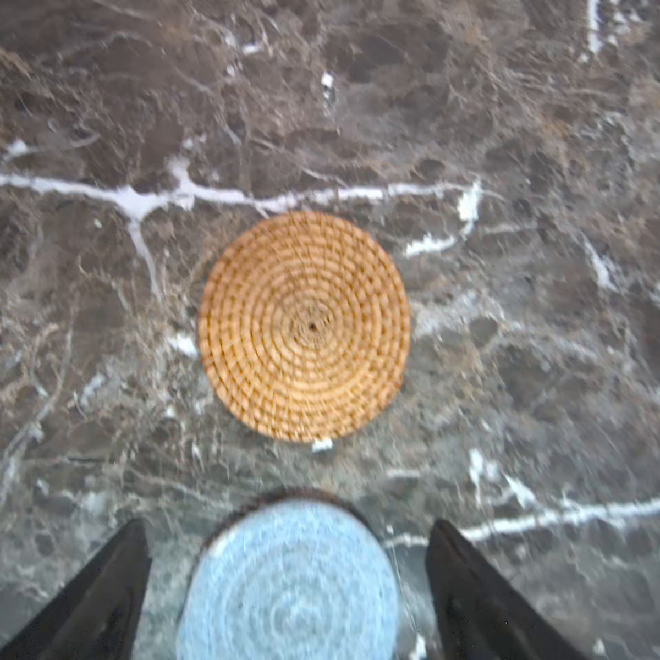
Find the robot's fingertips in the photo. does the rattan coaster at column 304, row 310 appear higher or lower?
In the photo, the rattan coaster at column 304, row 310 appears higher than the robot's fingertips.

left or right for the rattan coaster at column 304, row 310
Right!

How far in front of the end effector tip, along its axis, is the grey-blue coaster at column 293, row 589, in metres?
The grey-blue coaster at column 293, row 589: 0.046 m.

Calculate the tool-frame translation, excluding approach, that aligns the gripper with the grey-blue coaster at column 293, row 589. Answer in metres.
You'd move 0.006 m right and 0.097 m down.

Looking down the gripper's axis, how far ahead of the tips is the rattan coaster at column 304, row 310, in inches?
4.2 in in the pointing direction.

